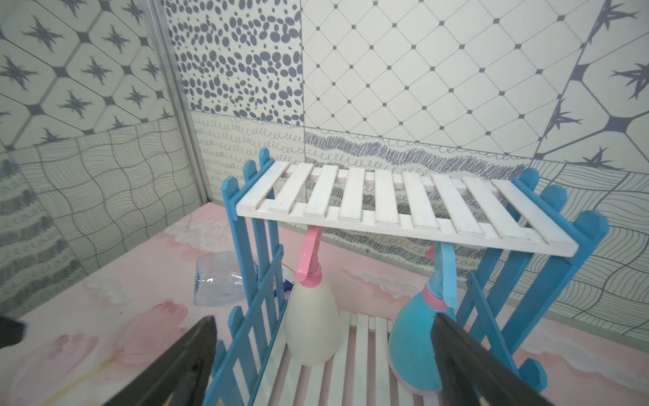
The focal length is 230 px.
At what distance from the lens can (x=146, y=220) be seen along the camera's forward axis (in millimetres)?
636

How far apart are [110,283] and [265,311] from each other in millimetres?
348

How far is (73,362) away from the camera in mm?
356

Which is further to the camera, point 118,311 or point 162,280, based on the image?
point 162,280

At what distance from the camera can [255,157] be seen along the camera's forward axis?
2.019 feet

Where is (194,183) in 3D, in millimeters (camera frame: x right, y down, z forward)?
(-419, -46, 752)

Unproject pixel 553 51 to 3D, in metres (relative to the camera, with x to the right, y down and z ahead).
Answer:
(0.307, -0.180, 0.300)

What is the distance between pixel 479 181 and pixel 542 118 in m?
0.197

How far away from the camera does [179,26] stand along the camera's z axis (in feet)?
1.779

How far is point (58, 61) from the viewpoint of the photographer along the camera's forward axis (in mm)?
434

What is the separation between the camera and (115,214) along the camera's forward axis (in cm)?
56.8

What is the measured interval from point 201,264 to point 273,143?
30.3 cm

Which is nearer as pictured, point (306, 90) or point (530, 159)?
point (530, 159)

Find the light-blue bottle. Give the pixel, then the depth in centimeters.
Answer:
[410,345], 28.4 centimeters

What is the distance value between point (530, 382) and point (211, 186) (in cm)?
81.0

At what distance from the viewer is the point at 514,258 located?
24.0 cm

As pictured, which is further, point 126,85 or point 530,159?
point 126,85

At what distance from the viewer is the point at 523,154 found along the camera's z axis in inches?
14.16
